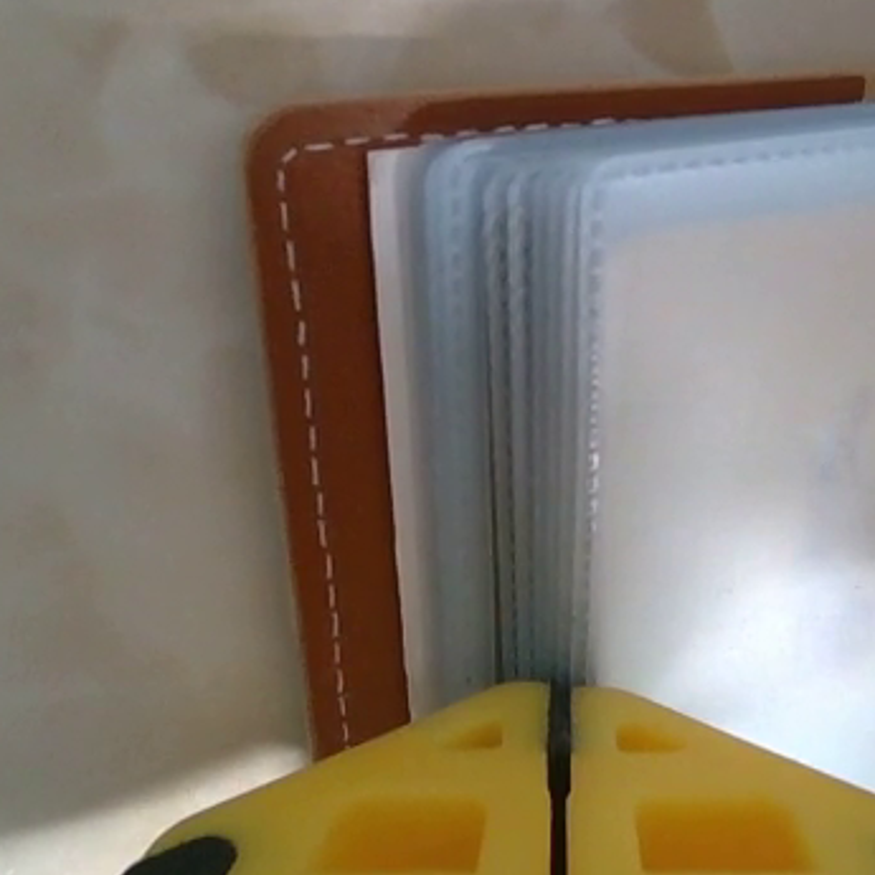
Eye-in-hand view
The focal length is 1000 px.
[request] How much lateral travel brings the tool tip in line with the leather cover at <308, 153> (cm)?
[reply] Left 2.0 centimetres
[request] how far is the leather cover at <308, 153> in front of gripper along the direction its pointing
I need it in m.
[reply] 0.007 metres
